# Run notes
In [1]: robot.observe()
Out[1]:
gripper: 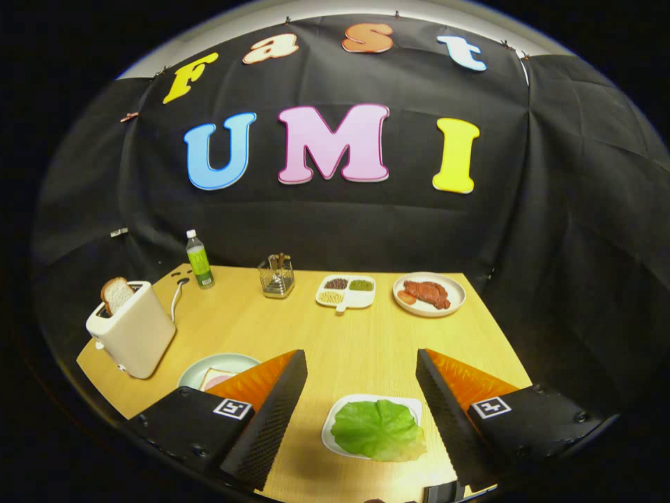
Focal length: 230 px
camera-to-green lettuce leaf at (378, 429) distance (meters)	0.225
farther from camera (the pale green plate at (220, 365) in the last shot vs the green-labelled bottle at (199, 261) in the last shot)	green-labelled bottle
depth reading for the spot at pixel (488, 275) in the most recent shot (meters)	0.801
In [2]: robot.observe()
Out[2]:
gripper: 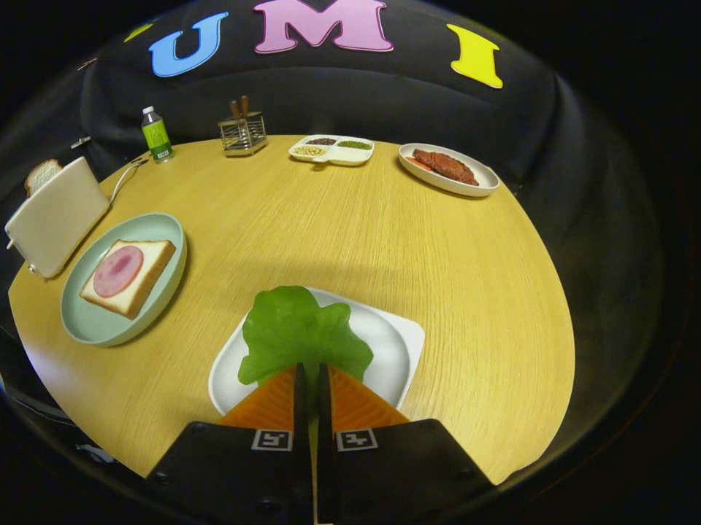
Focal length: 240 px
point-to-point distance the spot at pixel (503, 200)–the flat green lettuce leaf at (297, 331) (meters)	0.477
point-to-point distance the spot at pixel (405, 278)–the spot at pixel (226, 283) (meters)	0.190
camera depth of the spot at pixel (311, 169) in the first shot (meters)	0.708
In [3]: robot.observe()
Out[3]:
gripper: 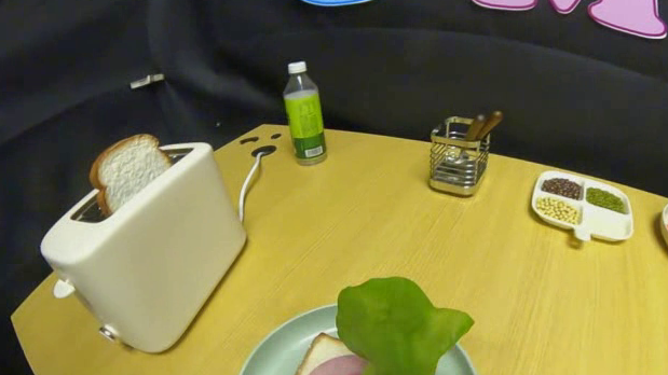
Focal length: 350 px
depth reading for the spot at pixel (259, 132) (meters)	0.911
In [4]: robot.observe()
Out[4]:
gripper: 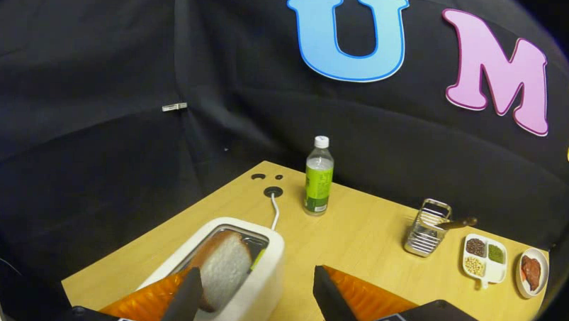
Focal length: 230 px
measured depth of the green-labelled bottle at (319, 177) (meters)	0.503
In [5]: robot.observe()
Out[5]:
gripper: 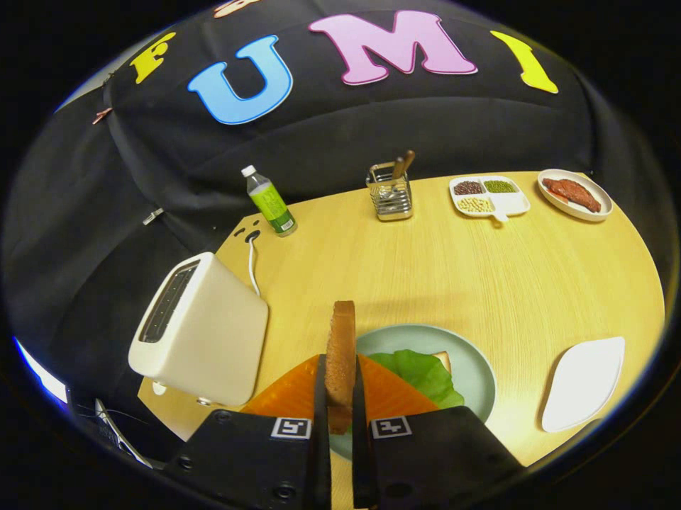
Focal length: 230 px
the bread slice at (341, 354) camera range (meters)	0.119
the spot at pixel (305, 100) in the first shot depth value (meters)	0.612
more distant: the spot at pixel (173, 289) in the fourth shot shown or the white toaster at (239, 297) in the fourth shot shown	white toaster at (239, 297) in the fourth shot shown
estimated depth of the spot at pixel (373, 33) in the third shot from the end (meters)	0.671
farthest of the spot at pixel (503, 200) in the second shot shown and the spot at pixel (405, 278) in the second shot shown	spot at pixel (503, 200) in the second shot shown
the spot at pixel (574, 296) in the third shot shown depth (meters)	0.304
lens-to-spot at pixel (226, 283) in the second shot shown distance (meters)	0.224
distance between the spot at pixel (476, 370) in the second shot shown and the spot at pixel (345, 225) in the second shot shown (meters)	0.243
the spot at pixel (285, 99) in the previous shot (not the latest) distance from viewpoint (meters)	0.695
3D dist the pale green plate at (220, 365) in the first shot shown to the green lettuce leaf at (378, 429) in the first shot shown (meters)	0.313
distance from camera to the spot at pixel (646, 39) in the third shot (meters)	0.386
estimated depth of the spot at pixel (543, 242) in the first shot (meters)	0.590
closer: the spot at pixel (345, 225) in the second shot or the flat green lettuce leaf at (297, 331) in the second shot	flat green lettuce leaf at (297, 331) in the second shot
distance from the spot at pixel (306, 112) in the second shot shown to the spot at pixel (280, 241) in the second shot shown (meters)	0.516
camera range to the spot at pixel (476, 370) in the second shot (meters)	0.182
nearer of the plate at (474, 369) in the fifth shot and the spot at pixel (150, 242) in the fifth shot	plate at (474, 369) in the fifth shot
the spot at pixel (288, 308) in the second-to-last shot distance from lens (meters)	0.309
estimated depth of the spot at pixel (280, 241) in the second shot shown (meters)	0.272
